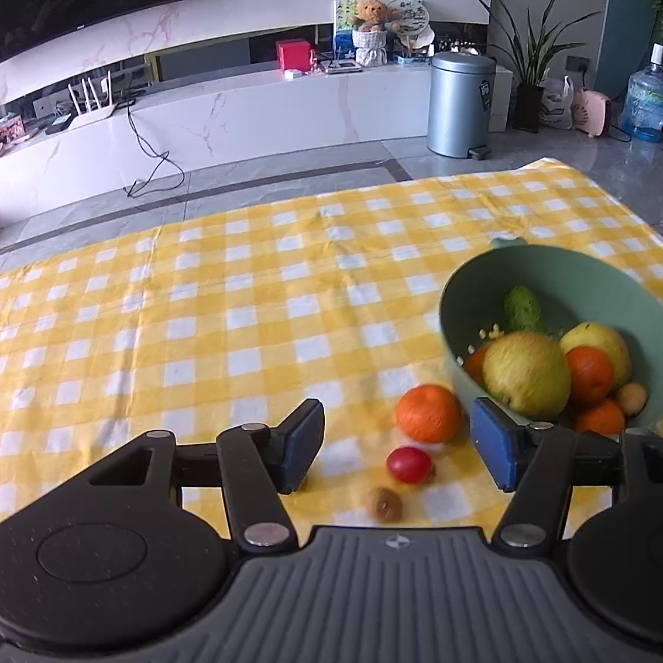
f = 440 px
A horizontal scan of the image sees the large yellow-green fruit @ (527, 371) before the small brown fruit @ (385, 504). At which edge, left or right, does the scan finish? Left.
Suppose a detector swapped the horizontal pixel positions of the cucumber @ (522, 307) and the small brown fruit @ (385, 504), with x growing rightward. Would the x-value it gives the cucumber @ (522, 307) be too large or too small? Too small.
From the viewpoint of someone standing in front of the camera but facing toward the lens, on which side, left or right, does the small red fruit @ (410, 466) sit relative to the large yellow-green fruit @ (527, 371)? Right.
